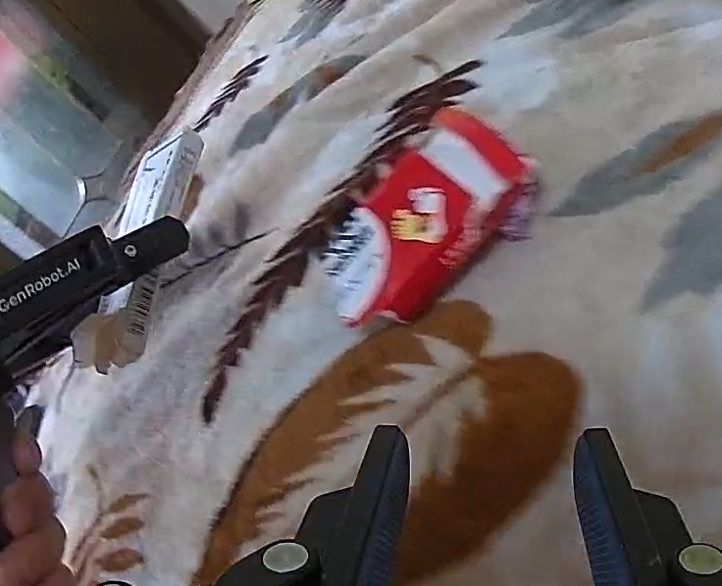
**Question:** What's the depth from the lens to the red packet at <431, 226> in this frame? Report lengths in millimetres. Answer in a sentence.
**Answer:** Along the camera's viewing axis, the red packet at <431, 226> is 221 mm out.

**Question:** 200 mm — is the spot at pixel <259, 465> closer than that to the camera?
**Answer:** no

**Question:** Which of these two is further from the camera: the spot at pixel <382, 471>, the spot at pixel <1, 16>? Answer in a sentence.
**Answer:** Between the spot at pixel <382, 471> and the spot at pixel <1, 16>, the greater distance from the camera belongs to the spot at pixel <1, 16>.

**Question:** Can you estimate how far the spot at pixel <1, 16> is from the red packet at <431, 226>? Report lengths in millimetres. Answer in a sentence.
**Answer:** In the real scene, the red packet at <431, 226> and the spot at pixel <1, 16> are separated by 1035 mm, point to point.

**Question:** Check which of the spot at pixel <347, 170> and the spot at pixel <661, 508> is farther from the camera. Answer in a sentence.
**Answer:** In this photo, of the spot at pixel <347, 170> and the spot at pixel <661, 508>, the more distant one is the spot at pixel <347, 170>.

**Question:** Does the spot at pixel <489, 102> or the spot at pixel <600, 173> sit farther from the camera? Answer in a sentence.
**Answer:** Between the spot at pixel <600, 173> and the spot at pixel <489, 102>, the one that lies farther from the camera is the spot at pixel <489, 102>.

